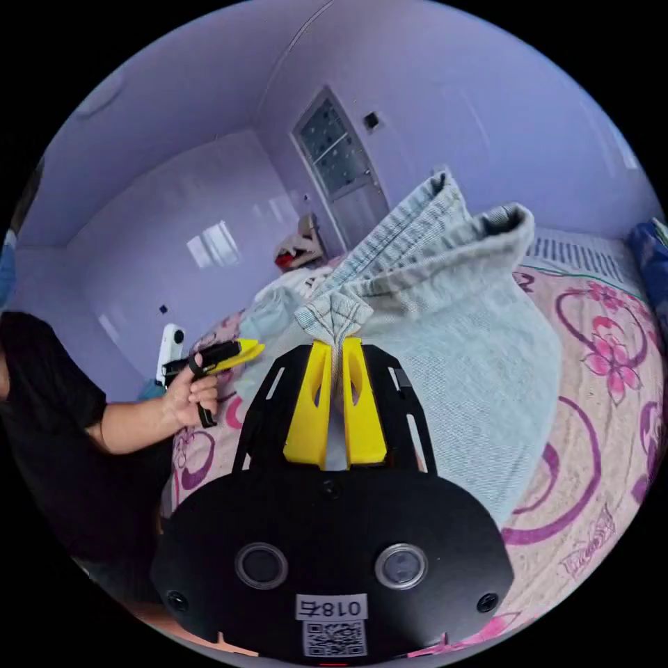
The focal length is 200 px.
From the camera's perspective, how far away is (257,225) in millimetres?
2296

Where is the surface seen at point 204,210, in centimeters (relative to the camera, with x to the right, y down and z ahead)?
(-173.1, -170.2, 187.6)

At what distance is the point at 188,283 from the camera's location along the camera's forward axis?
2050mm

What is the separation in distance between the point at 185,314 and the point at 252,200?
1782 mm

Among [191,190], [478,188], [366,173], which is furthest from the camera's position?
[191,190]

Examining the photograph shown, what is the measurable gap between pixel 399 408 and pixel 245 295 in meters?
2.82

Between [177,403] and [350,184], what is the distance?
6.460 feet

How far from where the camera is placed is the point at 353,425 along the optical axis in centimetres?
6.9

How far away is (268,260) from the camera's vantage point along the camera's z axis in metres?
2.52

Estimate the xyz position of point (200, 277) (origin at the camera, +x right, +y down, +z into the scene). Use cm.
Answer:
(-177.9, -81.8, 211.8)

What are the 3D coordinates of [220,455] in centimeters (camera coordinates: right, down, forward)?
(-21.2, 20.8, 28.5)

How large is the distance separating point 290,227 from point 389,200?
174.7cm

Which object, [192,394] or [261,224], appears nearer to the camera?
[192,394]

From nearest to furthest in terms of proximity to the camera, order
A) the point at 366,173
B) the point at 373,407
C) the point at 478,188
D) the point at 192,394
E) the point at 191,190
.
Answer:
the point at 373,407 → the point at 192,394 → the point at 478,188 → the point at 366,173 → the point at 191,190

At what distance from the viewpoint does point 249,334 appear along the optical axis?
0.61 meters

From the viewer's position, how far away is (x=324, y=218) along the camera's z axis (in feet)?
6.71

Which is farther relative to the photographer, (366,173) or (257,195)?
(257,195)

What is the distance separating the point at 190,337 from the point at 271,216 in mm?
2012

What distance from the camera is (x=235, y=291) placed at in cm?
241.2

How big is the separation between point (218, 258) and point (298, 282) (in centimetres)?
216.7

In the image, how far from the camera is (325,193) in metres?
1.77

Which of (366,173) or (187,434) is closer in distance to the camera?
(187,434)

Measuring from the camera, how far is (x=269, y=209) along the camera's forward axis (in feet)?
7.52
